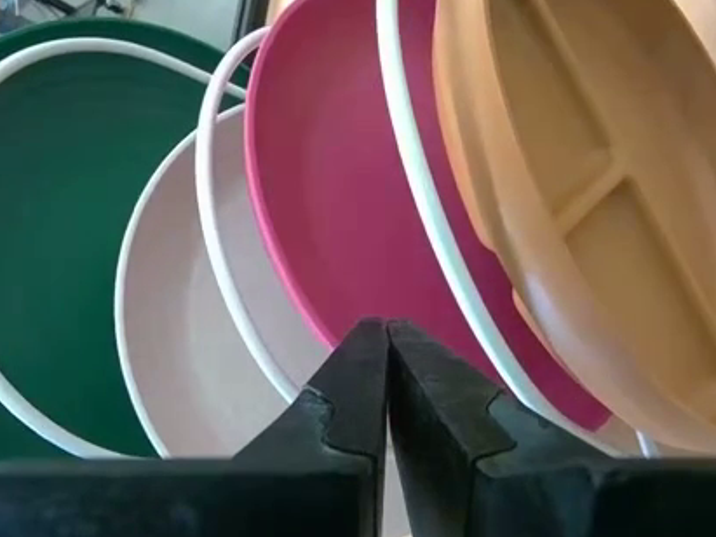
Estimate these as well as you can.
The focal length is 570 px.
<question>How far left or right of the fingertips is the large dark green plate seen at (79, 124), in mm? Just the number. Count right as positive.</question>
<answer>-115</answer>
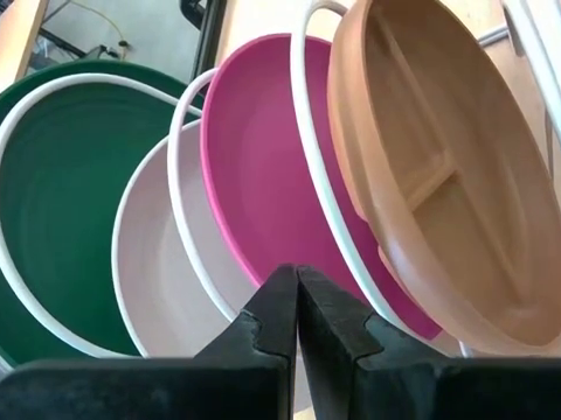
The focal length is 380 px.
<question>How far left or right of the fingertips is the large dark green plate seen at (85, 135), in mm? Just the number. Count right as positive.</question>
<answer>-119</answer>
